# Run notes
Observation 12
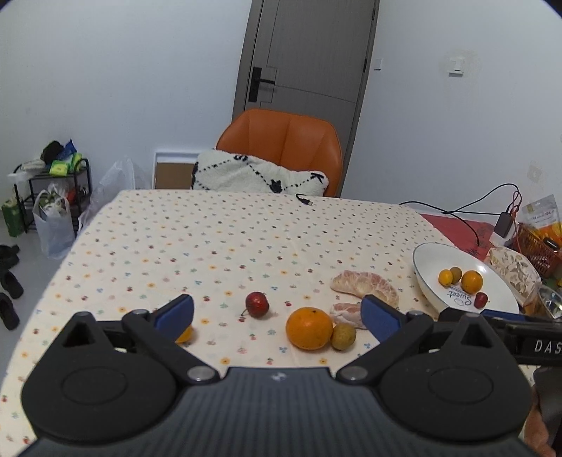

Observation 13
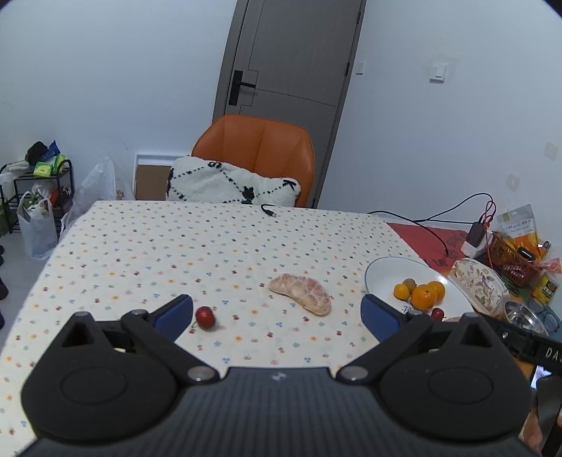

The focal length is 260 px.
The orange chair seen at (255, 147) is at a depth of 1.0 m.
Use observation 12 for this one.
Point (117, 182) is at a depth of 1.3 m.
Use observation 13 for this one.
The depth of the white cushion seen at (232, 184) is 0.9 m.
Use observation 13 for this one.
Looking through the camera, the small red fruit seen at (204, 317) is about 0.3 m away.
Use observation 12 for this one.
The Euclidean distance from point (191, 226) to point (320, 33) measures 1.7 m.
